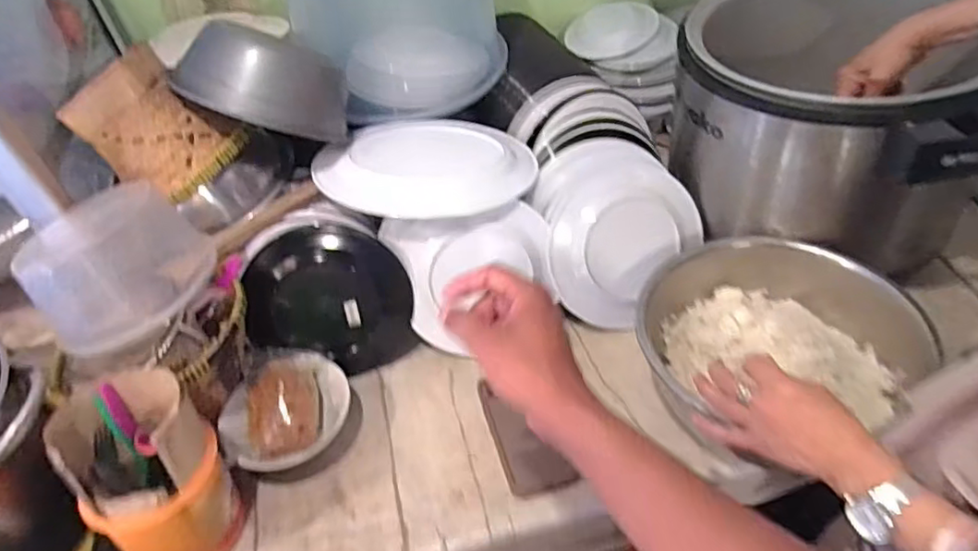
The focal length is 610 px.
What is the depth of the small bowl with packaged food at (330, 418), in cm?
76.4
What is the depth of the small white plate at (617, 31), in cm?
112.4
